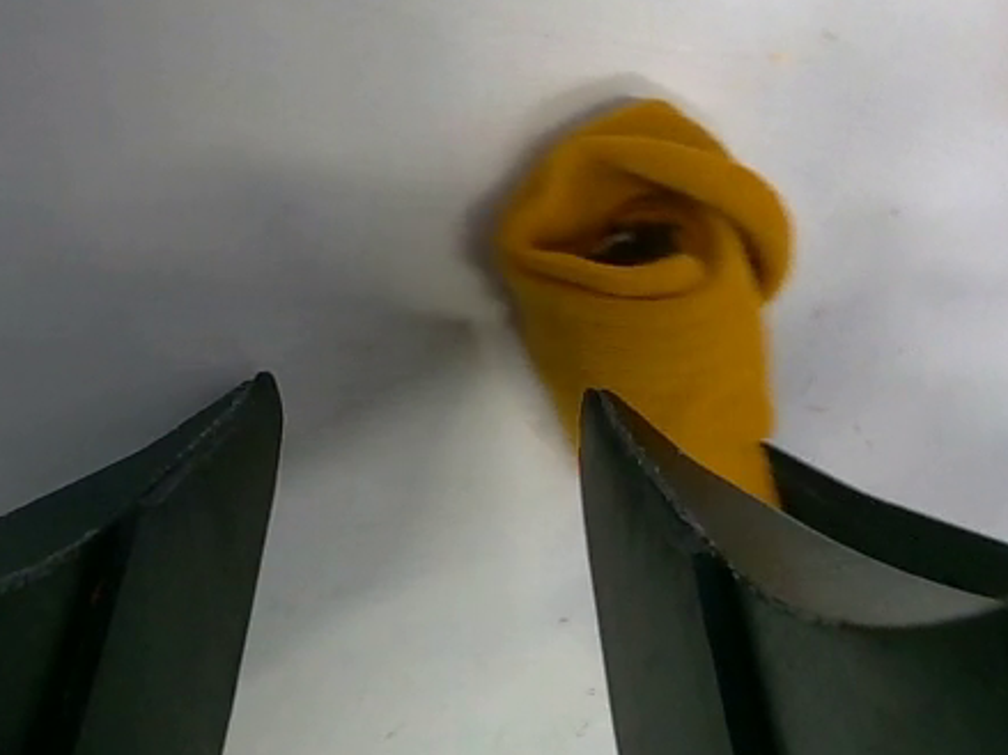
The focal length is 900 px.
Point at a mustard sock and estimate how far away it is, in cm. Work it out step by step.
Location: (641, 244)
Opposite edges: (511, 289), (761, 305)
Size in pixels = √((761 − 511)² + (305 − 289)²) = 251 px
Physical size ≈ 4.7 cm
Depth = focal length × physical size / size in pixels = 900 × 4.7 / 251 = 16.9 cm
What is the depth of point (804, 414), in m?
0.292
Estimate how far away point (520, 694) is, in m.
0.246
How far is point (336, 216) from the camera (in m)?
0.149
